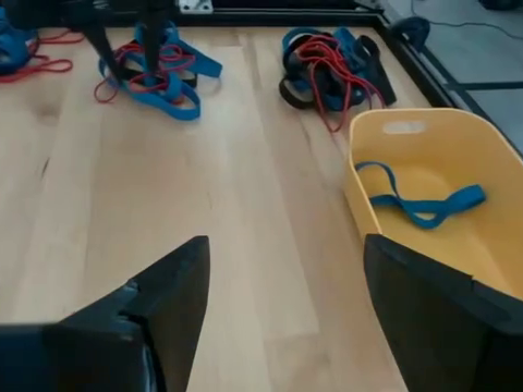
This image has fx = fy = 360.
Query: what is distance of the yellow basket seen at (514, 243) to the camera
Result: The yellow basket sits about 12.2 inches away.
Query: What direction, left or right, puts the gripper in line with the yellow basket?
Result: Hmm, right.
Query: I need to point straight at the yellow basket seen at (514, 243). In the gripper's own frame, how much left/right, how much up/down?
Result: It's 8.8 inches right and 3.7 inches down.
